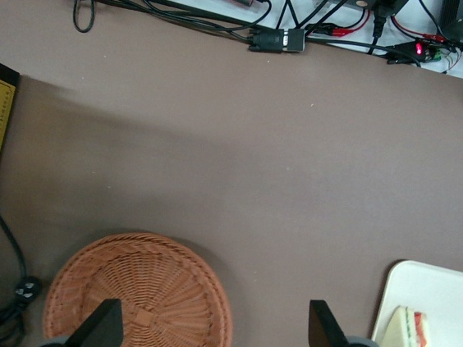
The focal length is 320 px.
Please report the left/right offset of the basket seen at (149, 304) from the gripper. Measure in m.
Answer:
0.138 left
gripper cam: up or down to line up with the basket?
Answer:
down
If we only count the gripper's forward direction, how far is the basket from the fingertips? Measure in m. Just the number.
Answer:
0.336
